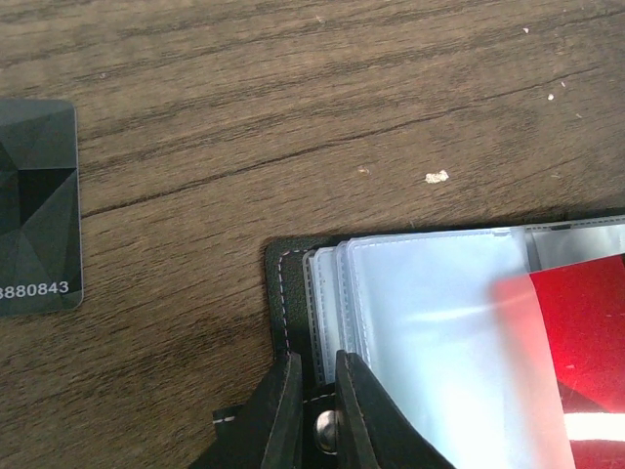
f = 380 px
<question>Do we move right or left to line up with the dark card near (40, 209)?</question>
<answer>left</answer>
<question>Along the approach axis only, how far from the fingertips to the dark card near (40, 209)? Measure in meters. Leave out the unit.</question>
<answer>0.016</answer>
